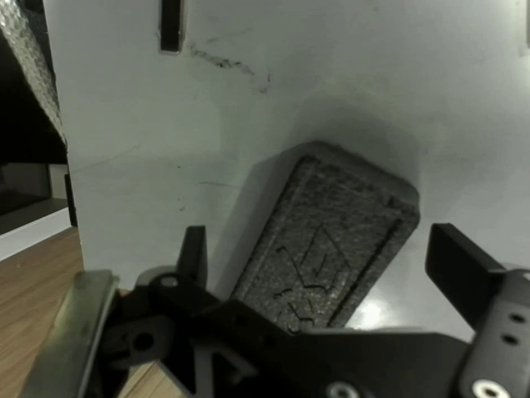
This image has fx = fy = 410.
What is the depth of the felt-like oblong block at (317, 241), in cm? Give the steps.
Physical size ≈ 5.0 cm
Edges: (269, 217), (381, 273)
Size in pixels = √((381 − 269)² + (273 − 217)²) = 125 px
Depth = focal length × physical size ÷ size in pixels = 410 × 5.0 ÷ 125 = 16.4 cm
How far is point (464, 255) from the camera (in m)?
0.14
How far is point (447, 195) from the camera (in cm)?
17.0
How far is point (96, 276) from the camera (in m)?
0.11
